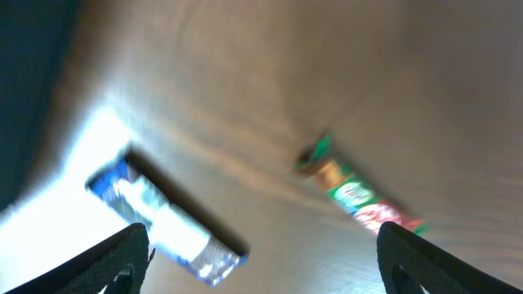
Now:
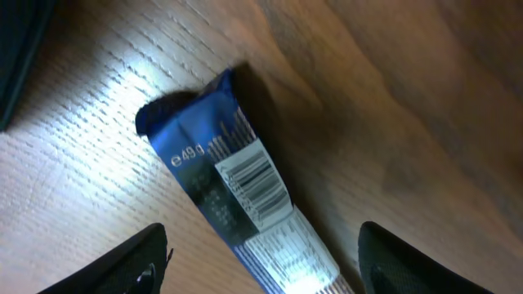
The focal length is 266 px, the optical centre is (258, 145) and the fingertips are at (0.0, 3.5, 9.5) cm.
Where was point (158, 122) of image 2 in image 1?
[93, 180]
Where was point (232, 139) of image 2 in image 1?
[129, 178]
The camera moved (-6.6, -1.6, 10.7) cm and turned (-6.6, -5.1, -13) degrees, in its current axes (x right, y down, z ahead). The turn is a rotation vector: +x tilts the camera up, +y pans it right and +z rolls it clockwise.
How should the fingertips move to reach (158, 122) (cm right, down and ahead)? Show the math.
Same point in image 1: (93, 180)
Lens distortion: small, but the parallax is too slight for a reliable depth
Depth by eye ≈ 8.6 cm
Right of the camera = (x - centre x) * depth / focal length = (158 - 258) * 8.6 / 266 = -3.2 cm
Down from the camera = (y - centre y) * depth / focal length = (122 - 145) * 8.6 / 266 = -0.7 cm
Offset = (right, down, depth) - fingertips = (-3.2, -0.7, 8.6) - (0.0, 3.5, 9.5) = (-3.2, -4.2, -0.9) cm
Between the fingers? no
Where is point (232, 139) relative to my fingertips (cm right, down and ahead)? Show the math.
Same point in image 1: (129, 178)
Lens distortion: small
Without the rotation = (129, 178) rotated by (6.6, 5.1, 13) degrees = (157, 121)
Parallax in x = 157 - 232 = -75 px
Pixels from centre = 157 - 258 = -101 px
Depth = (focal length * move right - pixels from centre * move ahead) / parallax = (266 * (-6.6) - (-101) * 10.7) / (-75) = (-1755.6 - (-1080.7)) / (-75) = -674.9 / (-75) = 9.0 cm
Right of the camera = (x - centre x) * depth / focal length = (232 - 258) * 9.0 / 266 = -0.9 cm
Down from the camera = (y - centre y) * depth / focal length = (139 - 145) * 9.0 / 266 = -0.2 cm
Offset = (right, down, depth) - fingertips = (-0.9, -0.2, 9.0) - (0.0, 3.5, 9.5) = (-0.9, -3.7, -0.5) cm
Between the fingers? no
